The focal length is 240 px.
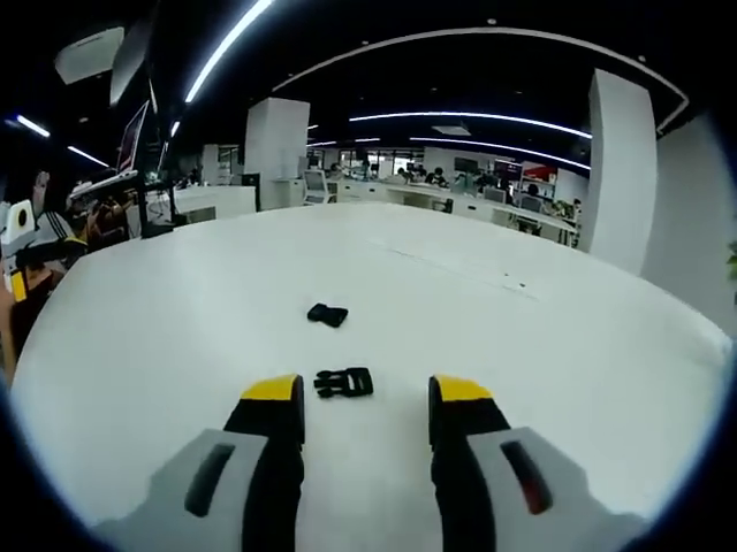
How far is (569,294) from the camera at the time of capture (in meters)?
0.253

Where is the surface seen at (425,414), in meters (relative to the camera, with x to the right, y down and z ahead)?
(0.031, 0.075, 0.110)

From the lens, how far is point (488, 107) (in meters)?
3.311

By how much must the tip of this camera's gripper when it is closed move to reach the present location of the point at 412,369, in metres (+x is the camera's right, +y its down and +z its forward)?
(0.017, 0.005, 0.015)

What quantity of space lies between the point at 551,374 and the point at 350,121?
604.6 cm

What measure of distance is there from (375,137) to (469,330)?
570.4 cm

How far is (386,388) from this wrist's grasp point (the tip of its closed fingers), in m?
0.011

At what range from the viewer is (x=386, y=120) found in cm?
463.6

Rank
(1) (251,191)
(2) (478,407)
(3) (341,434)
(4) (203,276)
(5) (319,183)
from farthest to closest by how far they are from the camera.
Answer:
(5) (319,183), (1) (251,191), (4) (203,276), (3) (341,434), (2) (478,407)

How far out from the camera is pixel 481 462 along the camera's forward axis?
46 mm

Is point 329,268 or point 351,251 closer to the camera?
point 329,268

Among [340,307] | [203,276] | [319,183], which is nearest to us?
[340,307]

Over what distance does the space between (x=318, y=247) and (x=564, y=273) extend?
43.8 centimetres

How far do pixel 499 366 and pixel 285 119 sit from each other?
5424 millimetres

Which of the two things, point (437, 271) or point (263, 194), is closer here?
point (437, 271)

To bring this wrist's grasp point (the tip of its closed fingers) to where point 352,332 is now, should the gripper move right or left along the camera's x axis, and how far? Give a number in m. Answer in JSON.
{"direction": "left", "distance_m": 0.022}

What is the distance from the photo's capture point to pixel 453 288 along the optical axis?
25.6 centimetres

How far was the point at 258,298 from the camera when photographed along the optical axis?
0.211 metres

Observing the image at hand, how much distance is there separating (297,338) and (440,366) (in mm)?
101

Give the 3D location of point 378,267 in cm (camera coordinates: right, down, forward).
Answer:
(1.3, -0.8, 30.0)

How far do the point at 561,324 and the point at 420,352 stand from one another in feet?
0.544

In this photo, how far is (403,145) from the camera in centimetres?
484.6

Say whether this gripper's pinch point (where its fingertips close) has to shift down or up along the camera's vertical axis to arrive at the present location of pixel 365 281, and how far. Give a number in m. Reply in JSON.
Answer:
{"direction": "up", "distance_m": 0.048}

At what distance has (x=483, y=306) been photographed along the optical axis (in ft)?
0.725

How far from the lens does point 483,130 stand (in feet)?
13.832

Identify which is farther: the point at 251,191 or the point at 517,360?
the point at 251,191

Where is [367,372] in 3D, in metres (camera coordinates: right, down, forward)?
(0.000, 0.058, 0.134)
